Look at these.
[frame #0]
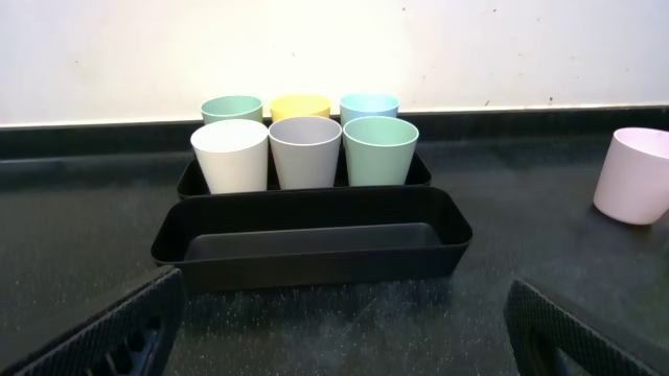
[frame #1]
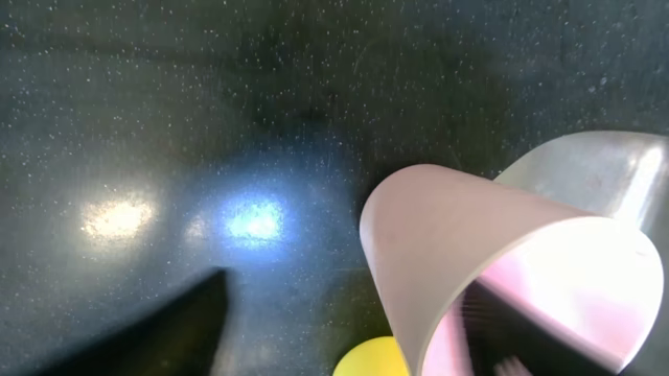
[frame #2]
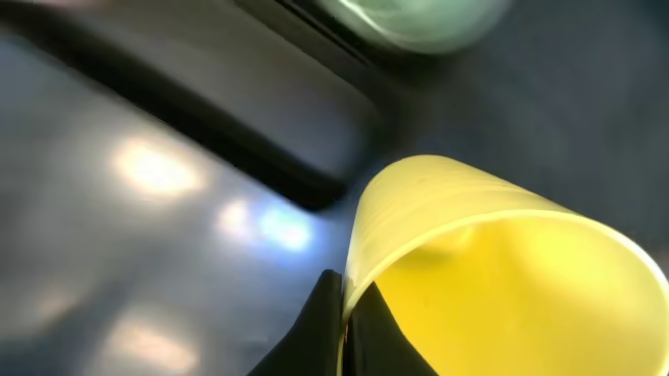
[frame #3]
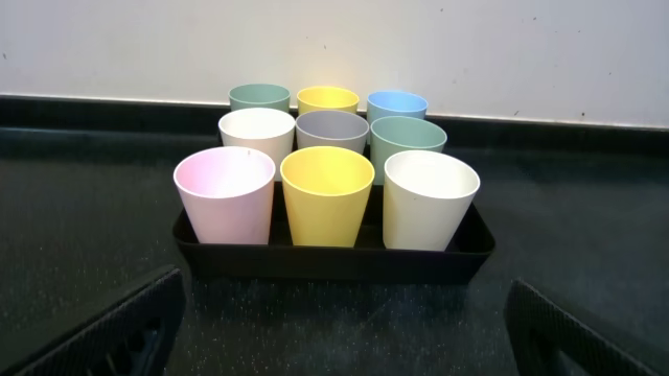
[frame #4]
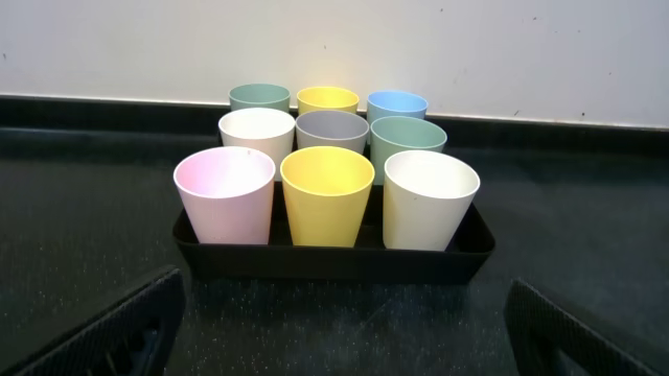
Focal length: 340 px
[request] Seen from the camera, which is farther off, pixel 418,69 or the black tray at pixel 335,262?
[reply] Pixel 418,69.
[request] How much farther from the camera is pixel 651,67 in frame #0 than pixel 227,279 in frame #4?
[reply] 25.9 centimetres.
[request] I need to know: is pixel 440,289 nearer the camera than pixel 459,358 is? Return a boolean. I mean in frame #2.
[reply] False
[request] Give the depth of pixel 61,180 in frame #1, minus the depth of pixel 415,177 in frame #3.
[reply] -19.8 centimetres.
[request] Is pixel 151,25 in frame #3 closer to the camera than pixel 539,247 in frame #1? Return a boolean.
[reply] False
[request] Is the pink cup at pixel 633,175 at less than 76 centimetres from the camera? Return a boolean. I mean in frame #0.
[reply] True
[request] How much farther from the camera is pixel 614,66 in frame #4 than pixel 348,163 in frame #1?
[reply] 35.5 centimetres.
